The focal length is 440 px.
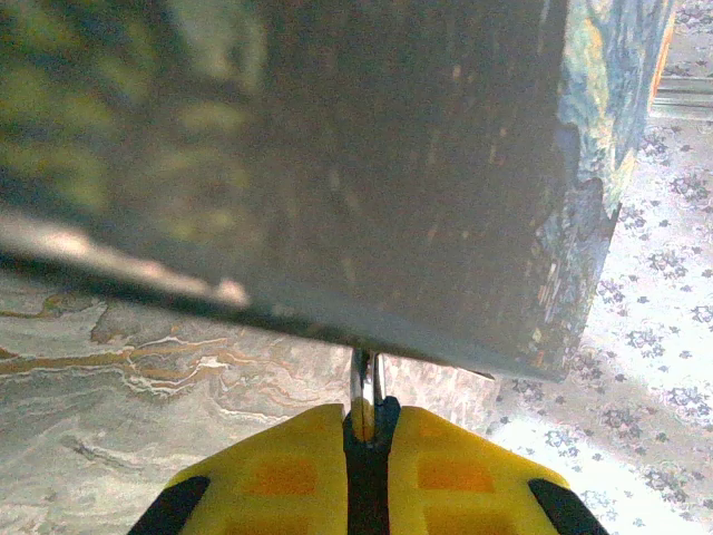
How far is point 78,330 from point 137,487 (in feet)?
0.166

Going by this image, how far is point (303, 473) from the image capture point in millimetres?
65

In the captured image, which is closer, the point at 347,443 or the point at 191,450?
the point at 347,443

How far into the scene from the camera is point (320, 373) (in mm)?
180

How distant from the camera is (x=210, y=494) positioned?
0.059 metres

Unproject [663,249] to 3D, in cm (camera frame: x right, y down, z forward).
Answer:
(43.6, -2.8, 62.5)

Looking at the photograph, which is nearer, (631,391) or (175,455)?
(175,455)

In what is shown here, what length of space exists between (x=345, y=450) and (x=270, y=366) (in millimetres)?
84

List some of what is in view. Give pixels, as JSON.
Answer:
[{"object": "key", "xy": [367, 385]}]

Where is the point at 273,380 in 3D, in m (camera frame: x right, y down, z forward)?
(-0.031, 0.040, 0.154)

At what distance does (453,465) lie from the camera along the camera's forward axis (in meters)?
0.068

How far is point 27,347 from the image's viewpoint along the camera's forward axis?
0.083 m

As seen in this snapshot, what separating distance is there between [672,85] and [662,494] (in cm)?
57.1

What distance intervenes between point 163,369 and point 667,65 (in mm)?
760

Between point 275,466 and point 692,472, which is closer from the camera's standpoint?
point 275,466

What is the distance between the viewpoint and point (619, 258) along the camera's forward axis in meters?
0.647

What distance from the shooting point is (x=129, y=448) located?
10.9 cm

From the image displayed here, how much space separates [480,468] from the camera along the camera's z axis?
66 mm
